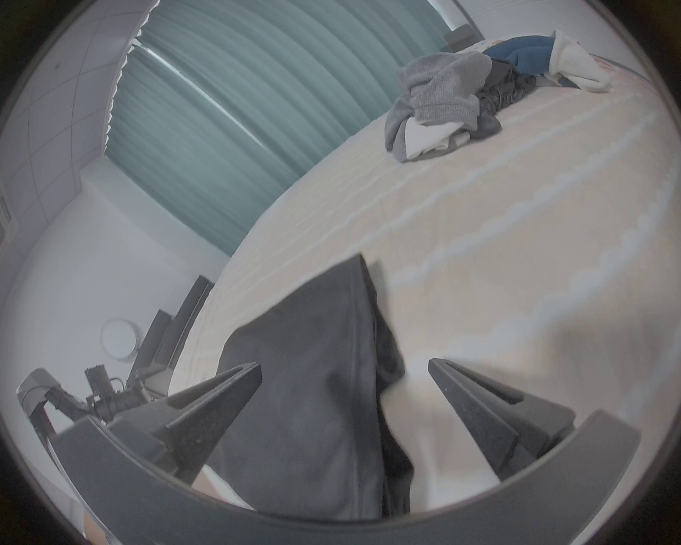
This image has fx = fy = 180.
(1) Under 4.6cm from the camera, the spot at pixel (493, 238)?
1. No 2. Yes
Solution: 1
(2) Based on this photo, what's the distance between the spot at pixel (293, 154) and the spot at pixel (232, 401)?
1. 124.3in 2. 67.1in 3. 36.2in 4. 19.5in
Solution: 2
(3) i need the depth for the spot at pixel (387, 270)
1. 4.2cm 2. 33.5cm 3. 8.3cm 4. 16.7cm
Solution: 4
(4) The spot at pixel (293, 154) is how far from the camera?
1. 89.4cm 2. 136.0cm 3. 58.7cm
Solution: 2
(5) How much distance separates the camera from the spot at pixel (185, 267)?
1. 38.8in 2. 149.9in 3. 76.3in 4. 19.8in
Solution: 3
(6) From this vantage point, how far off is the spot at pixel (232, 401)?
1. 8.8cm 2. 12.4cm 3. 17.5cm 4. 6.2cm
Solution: 4
